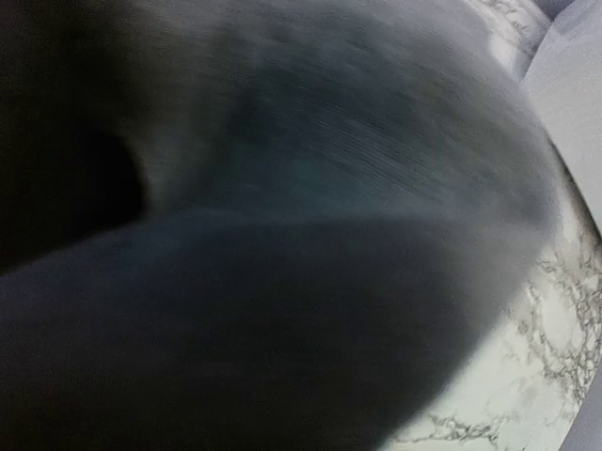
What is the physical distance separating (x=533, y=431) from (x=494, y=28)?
417 millimetres

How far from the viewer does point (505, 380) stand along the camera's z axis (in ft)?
0.70

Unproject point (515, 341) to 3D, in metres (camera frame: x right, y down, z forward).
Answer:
(0.189, 0.101, 0.218)

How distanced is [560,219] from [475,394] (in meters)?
0.18

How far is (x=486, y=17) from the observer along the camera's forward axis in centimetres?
24.5

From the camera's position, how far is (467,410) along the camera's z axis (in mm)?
205

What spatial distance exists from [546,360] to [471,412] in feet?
0.33

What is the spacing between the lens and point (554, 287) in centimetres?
23.2

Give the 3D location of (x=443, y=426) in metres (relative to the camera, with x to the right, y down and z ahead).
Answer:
(0.117, 0.159, 0.200)

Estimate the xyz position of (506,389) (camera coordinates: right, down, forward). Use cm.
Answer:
(18.6, 14.5, 21.4)

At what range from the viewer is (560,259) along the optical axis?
0.24 m

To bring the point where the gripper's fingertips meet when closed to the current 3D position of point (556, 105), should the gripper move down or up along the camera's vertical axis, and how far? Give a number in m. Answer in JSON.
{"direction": "up", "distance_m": 0.148}

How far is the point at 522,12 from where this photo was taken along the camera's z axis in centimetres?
26.2

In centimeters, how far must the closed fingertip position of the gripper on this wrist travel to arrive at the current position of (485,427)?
23.8

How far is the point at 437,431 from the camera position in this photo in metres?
0.20

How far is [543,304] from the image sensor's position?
22.8 centimetres

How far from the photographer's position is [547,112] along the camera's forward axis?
0.20 meters

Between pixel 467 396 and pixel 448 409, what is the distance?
2.0 centimetres

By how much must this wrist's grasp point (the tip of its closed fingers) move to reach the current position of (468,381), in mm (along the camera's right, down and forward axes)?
(136, 72, 113)

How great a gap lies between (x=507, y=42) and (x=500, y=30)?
15 millimetres
